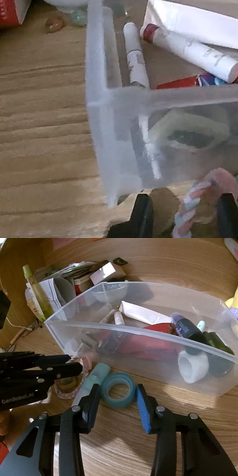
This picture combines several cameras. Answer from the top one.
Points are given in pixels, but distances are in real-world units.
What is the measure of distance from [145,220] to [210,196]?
42 mm

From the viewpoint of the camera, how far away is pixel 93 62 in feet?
0.256

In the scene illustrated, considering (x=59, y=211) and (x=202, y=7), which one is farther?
(x=202, y=7)

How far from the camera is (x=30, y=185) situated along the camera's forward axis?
0.138 meters

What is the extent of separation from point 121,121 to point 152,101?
0.010m

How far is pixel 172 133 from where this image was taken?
86 mm

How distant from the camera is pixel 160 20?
0.670 feet

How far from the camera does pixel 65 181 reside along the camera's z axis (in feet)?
0.456

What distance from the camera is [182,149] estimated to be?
99 mm

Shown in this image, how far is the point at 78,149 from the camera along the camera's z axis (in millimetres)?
151

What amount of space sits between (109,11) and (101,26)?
13.0 centimetres

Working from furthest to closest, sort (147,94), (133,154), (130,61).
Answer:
1. (130,61)
2. (133,154)
3. (147,94)

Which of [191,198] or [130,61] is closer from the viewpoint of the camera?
[191,198]

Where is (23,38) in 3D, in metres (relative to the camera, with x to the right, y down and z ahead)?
(-0.089, -0.071, 0.223)

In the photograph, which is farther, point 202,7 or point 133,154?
point 202,7

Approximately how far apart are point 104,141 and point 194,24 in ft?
0.514

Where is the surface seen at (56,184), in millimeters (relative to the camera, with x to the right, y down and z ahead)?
(-35, 34, 138)

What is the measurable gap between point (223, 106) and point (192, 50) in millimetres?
97

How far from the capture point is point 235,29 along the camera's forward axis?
195 millimetres

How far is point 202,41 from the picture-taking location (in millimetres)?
202

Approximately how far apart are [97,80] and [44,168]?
8.8 centimetres

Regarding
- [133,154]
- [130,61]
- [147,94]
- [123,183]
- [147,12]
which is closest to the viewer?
[147,94]

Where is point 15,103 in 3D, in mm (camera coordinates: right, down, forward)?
(-72, -11, 175)
